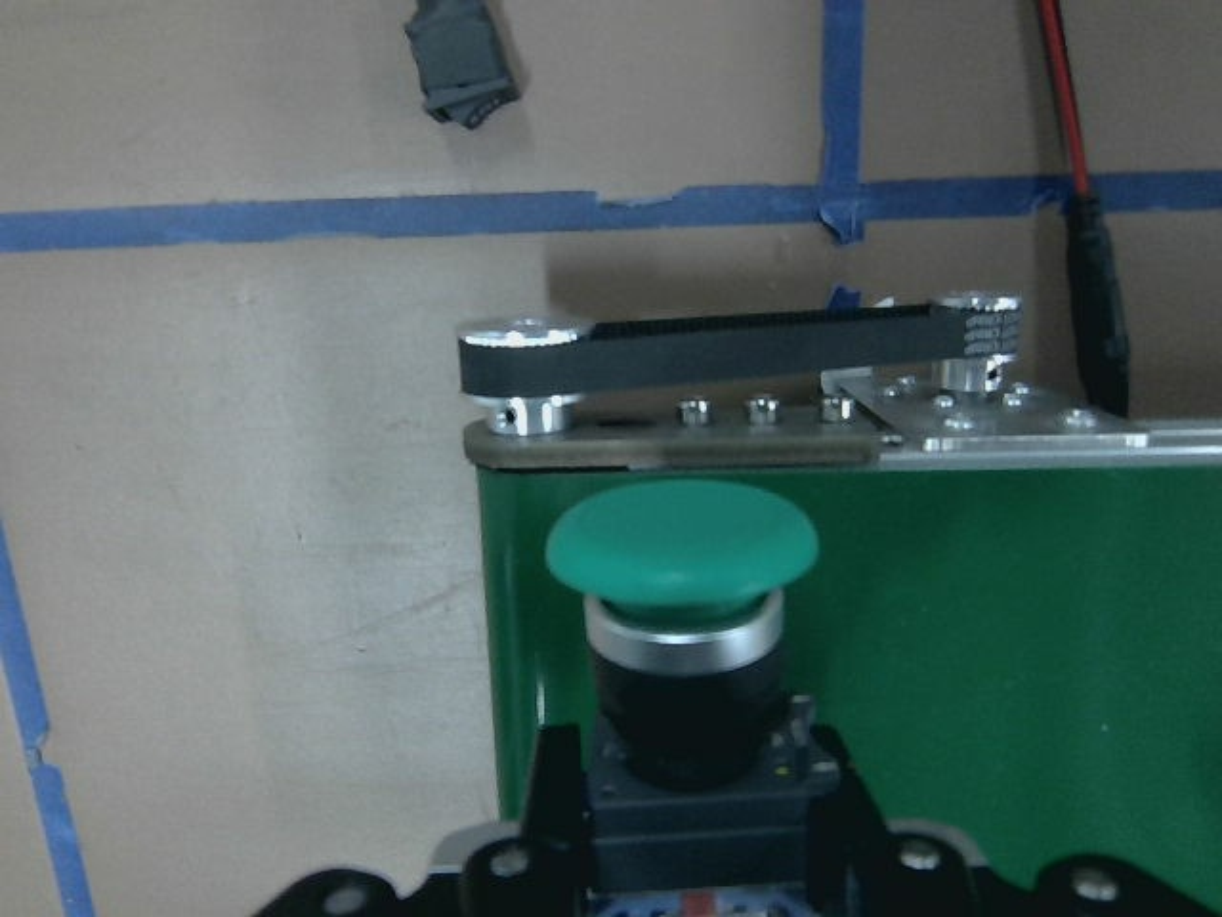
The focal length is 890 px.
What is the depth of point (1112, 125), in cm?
22.4
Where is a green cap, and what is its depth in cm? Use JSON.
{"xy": [676, 553], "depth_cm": 13.2}
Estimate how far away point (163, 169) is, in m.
0.225
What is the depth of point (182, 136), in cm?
22.3
